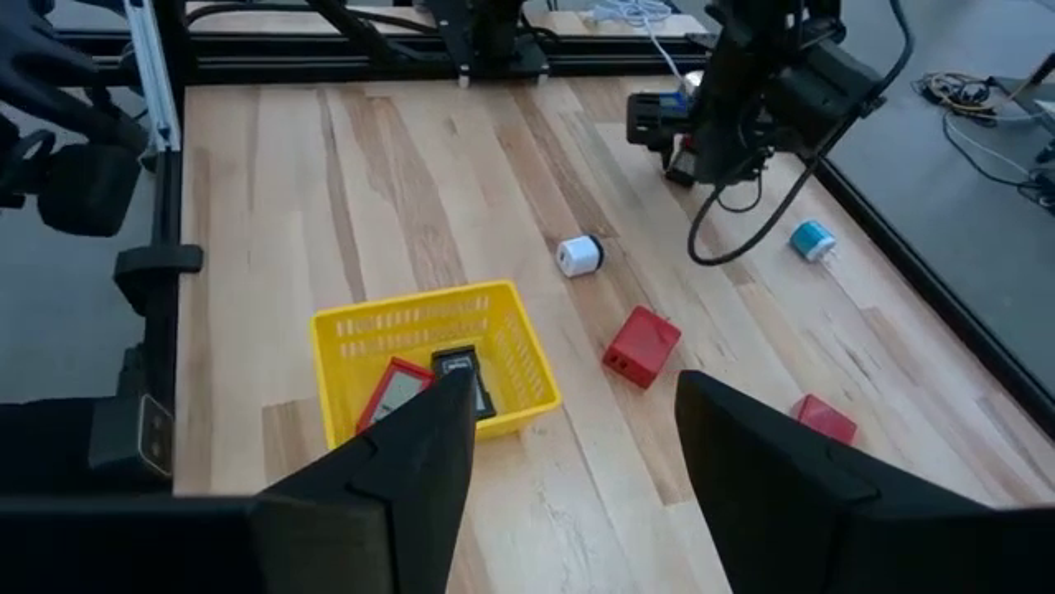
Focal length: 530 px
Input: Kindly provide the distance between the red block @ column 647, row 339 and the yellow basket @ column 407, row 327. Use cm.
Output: 19.6
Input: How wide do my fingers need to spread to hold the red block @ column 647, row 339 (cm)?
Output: 4.4
